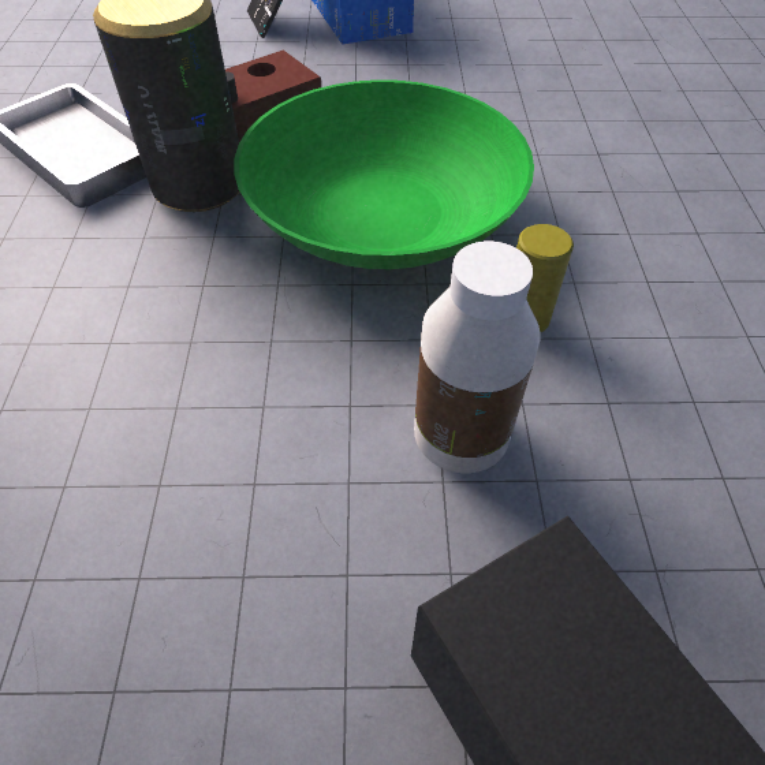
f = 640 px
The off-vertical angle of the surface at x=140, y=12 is 90°.
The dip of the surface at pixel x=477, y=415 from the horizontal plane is 90°.
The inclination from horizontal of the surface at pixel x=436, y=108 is 58°.
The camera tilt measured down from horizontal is 53°.
